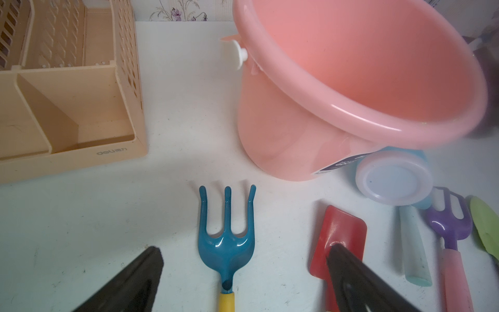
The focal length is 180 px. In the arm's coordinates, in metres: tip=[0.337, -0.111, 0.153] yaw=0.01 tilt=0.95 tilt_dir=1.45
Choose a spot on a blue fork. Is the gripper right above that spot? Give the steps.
Blue fork: pixel (226, 240)
Going straight down, the gripper lands at: (226, 250)
Offset right in the image ≈ -0.001 m
Offset up in the image ≈ 0.010 m
Image right, in the arm's axes = (cos(yaw), sin(yaw)) = (cos(0.01), sin(0.01)) = (1.000, 0.010)
Image up, in the arm's axes = (-sin(yaw), cos(yaw)) = (-0.010, 1.000)
Move = offset right · image right + offset up · image up = -0.001 · (1.000, 0.010) + 0.010 · (-0.010, 1.000) = (-0.001, 0.010) m
Goal = tip + move = (0.337, -0.111) + (-0.001, 0.010) = (0.336, -0.101) m
Distance to move = √((-0.001)² + 0.010²) = 0.010 m
Lined up (within 0.02 m)? 0.010 < 0.02, so yes
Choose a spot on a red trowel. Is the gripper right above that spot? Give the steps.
Red trowel: pixel (338, 232)
Going straight down, the gripper lands at: (226, 250)
Offset right in the image ≈ 0.157 m
Offset up in the image ≈ 0.020 m
Image right, in the arm's axes = (cos(yaw), sin(yaw)) = (cos(0.01), sin(0.01)) = (1.000, 0.010)
Image up, in the arm's axes = (-sin(yaw), cos(yaw)) = (-0.010, 1.000)
Move = offset right · image right + offset up · image up = 0.157 · (1.000, 0.010) + 0.020 · (-0.010, 1.000) = (0.157, 0.022) m
Goal = tip + move = (0.337, -0.111) + (0.157, 0.022) = (0.494, -0.089) m
Distance to move = √(0.157² + 0.022²) = 0.159 m
Lined up (within 0.02 m)? 0.159 ≥ 0.02, so no
